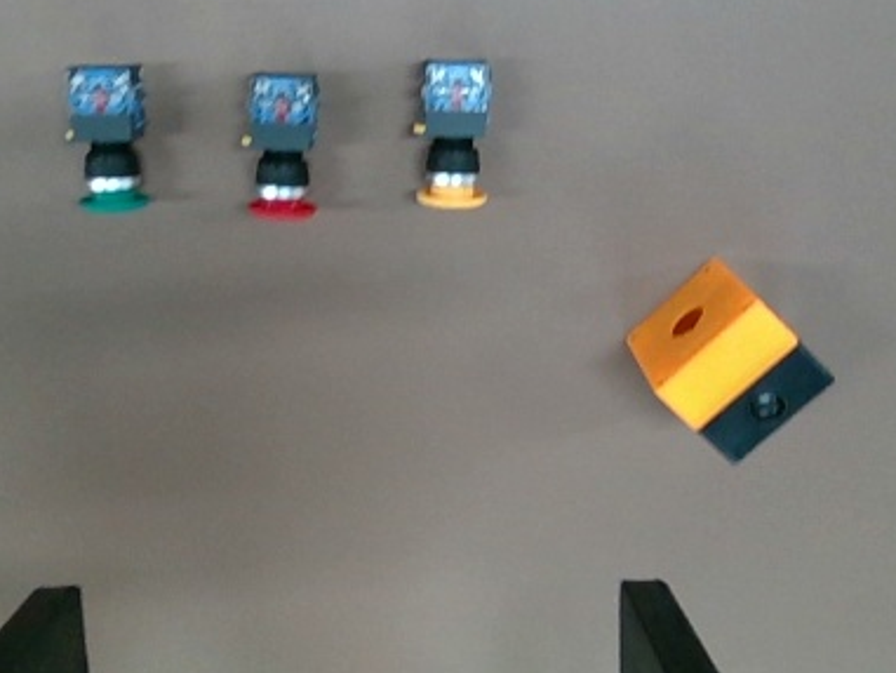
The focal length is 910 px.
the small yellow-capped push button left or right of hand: right
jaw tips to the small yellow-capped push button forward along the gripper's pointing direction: 30.6cm
